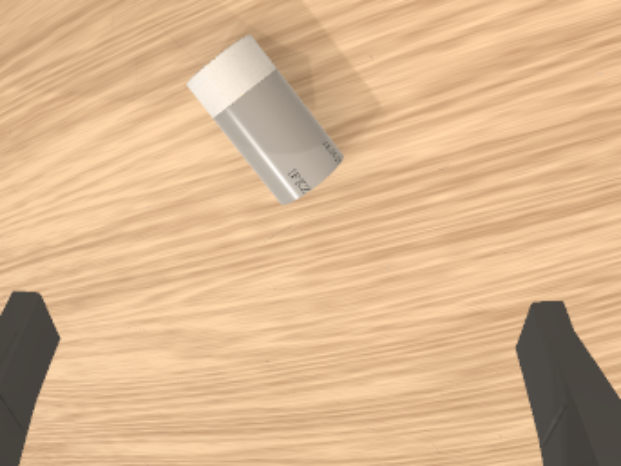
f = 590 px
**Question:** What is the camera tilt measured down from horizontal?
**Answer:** about 57 deg

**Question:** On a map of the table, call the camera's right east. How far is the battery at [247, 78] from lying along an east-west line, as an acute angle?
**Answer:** about 51 deg

